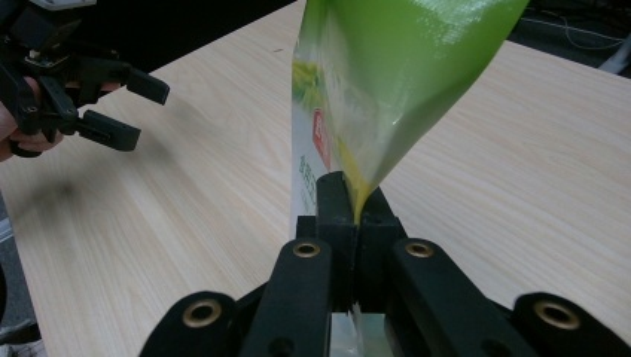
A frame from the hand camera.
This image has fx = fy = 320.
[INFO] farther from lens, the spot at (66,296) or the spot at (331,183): spot at (66,296)
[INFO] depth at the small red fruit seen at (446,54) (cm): small red fruit not found
